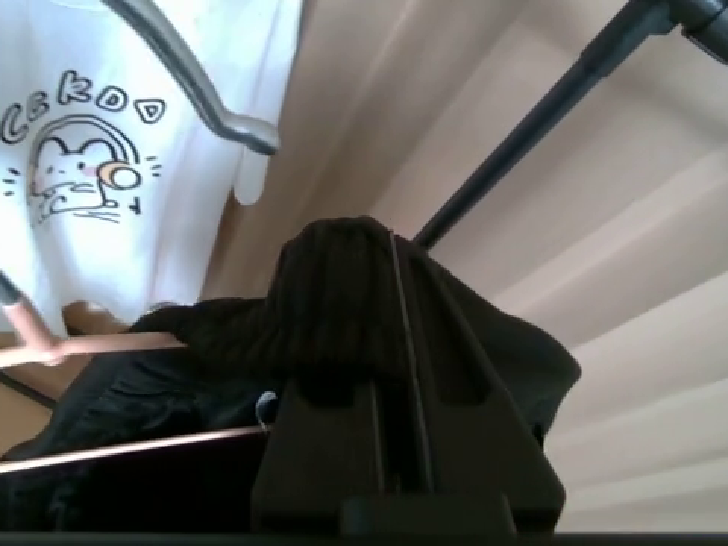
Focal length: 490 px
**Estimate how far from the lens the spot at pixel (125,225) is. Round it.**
66 cm

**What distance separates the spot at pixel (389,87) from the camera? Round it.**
62 cm

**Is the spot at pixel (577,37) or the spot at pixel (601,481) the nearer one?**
The spot at pixel (577,37)

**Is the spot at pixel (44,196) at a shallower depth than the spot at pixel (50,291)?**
Yes

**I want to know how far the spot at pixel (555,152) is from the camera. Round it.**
59 cm

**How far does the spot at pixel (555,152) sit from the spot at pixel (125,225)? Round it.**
57 cm

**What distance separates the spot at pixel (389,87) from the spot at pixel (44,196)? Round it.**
44 cm

